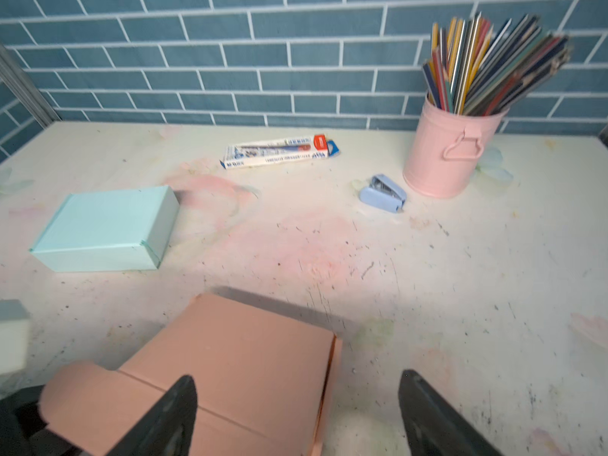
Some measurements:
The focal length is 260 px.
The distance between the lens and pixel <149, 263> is 13.0 in.
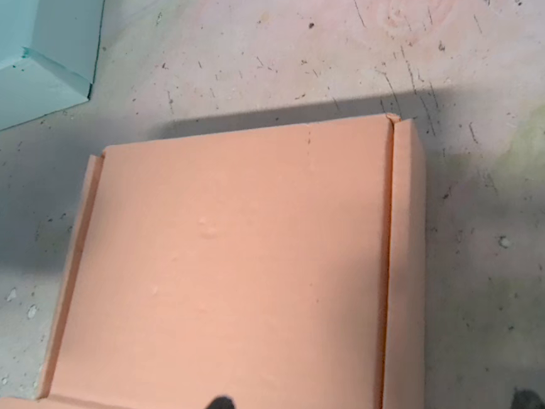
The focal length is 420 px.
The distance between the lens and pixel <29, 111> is 13.1 in.
